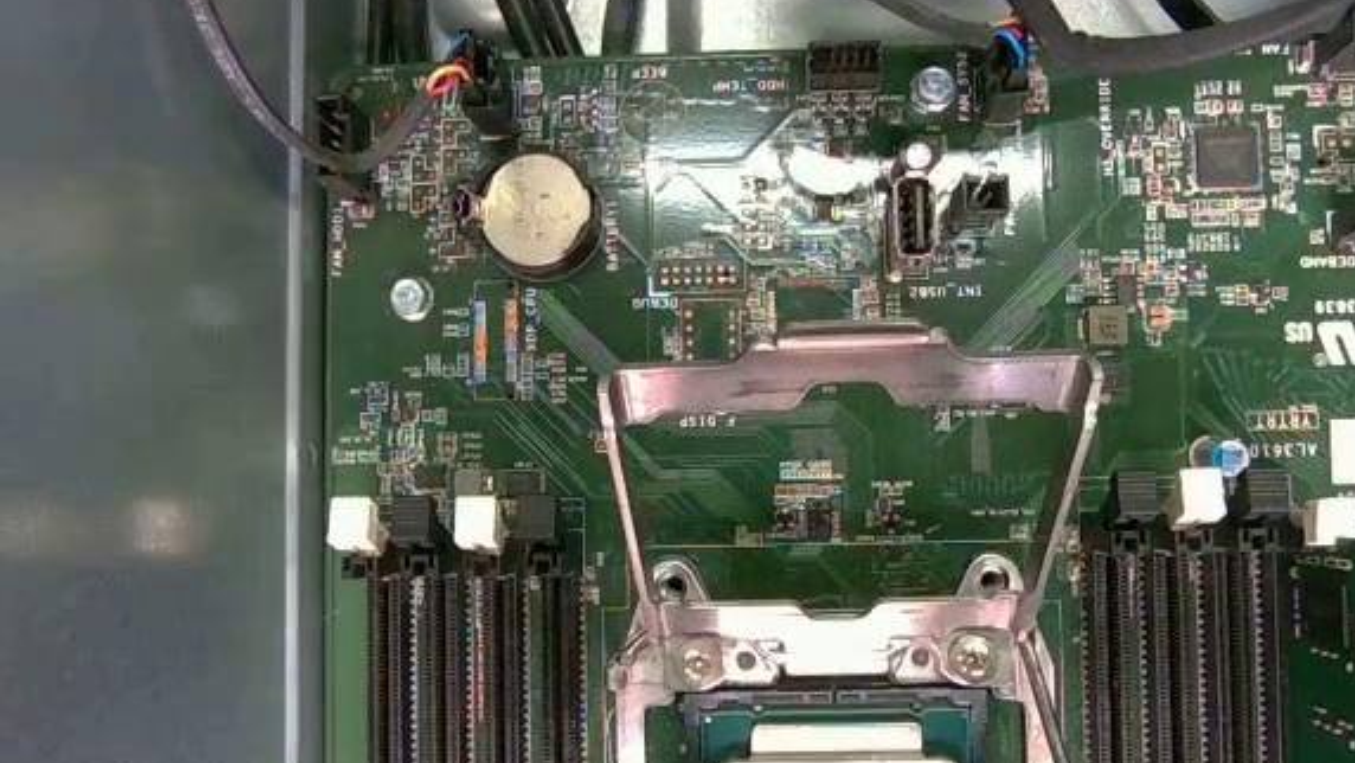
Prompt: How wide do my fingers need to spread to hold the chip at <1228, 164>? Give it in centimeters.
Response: roughly 1.1 cm

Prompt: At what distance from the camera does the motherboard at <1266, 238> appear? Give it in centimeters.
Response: roughly 16.5 cm

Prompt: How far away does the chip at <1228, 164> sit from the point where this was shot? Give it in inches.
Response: roughly 6.5 in

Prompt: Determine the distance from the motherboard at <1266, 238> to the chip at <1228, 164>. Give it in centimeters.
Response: roughly 1.5 cm

